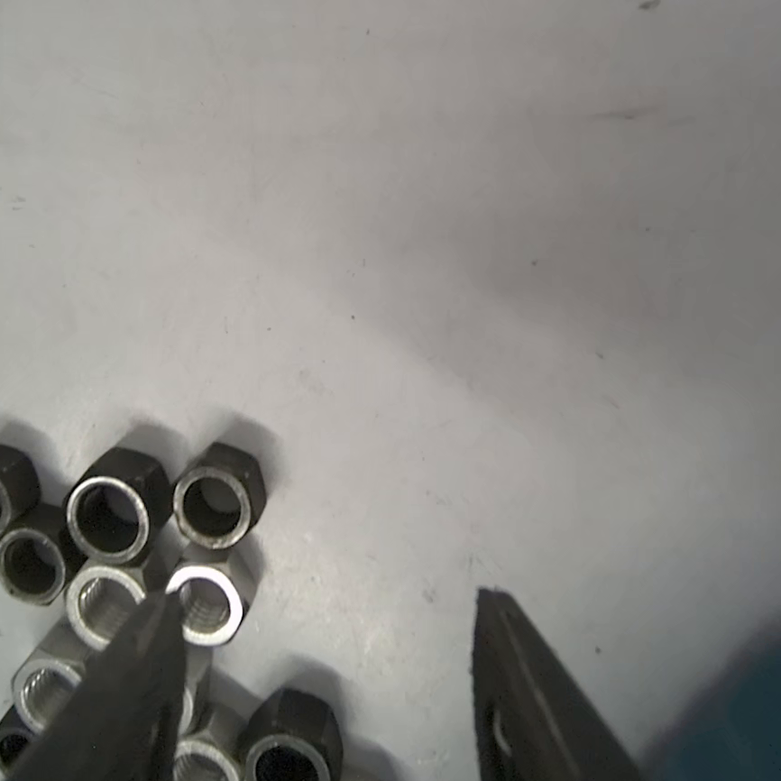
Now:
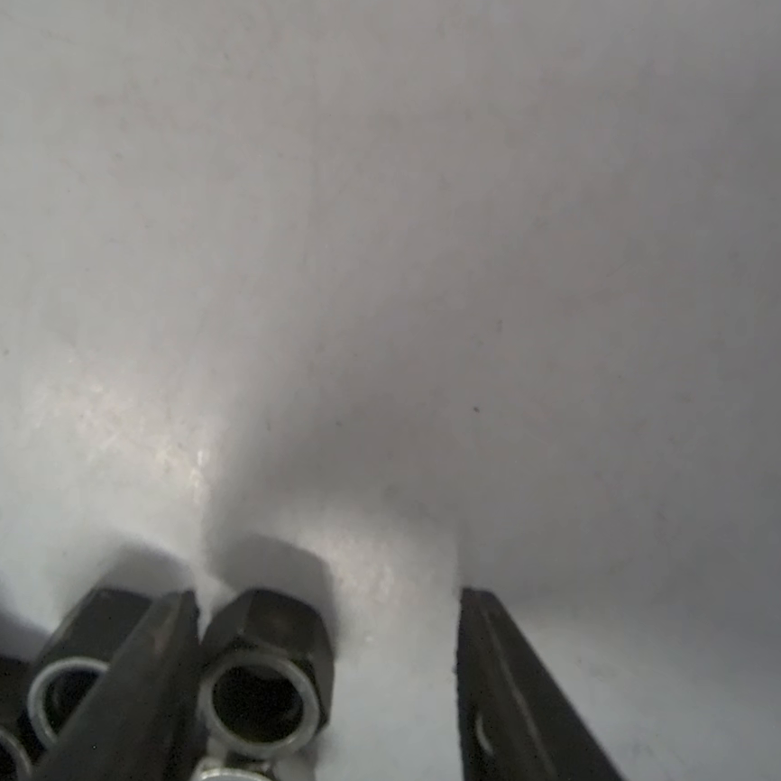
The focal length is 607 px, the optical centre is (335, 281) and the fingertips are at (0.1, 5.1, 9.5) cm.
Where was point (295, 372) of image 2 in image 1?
[242, 295]
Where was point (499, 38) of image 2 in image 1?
[355, 92]
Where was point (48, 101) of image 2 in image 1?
[99, 130]
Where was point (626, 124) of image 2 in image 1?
[428, 139]
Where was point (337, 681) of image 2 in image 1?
[268, 510]
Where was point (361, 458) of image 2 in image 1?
[283, 352]
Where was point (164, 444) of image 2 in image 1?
[160, 345]
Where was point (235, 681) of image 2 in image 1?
[198, 488]
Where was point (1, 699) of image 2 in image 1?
[49, 518]
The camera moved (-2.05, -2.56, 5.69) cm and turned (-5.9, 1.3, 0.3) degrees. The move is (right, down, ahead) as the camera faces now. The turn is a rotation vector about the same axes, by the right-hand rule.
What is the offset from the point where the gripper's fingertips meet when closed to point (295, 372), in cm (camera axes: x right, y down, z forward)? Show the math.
Same point in image 1: (242, 295)
Lens distortion: small
Corrected for the turn = (242, 295) rotated by (5.9, -1.3, -0.3) degrees = (227, 233)
Parallax in y = 233 - 372 = -139 px
Pixels from centre = 233 - 281 = -48 px
Depth = (focal length · move down - pixels from centre · move ahead) / parallax = (607 · (-2.56) - (-48) · 5.69) / (-139) = (-1553.92 - (-273.12)) / (-139) = -1280.8 / (-139) = 9.2 cm
Right of the camera = (x - centre x) · depth / focal length = (295 - 335) · 9.2 / 607 = -0.6 cm
Down from the camera = (y - centre y) · depth / focal length = (372 - 281) · 9.2 / 607 = 1.4 cm
From the fingertips = (right, down, depth) - fingertips = (-0.6, 1.4, 9.2) - (0.1, 5.1, 9.5) = (-0.7, -3.7, -0.3) cm
Would the fingertips close on that exact spot? no
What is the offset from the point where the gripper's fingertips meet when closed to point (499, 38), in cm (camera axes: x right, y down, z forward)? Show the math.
Same point in image 1: (355, 92)
Lens distortion: small
Corrected for the turn = (355, 92) rotated by (5.9, -1.3, -0.3) degrees = (341, 21)
Parallax in x = 341 - 499 = -158 px
Pixels from centre = 341 - 335 = 6 px
Depth = (focal length · move right - pixels from centre · move ahead) / parallax = (607 · (-2.05) - 6 · 5.69) / (-158) = (-1244.35 - 34.14) / (-158) = -1278.49 / (-158) = 8.1 cm
Right of the camera ≈ 2.2 cm
Down from the camera ≈ -3.0 cm
From the fingertips = (right, down, depth) - fingertips = (2.2, -3.0, 8.1) - (0.1, 5.1, 9.5) = (2.1, -8.1, -1.4) cm
Would the fingertips close on that exact spot? no
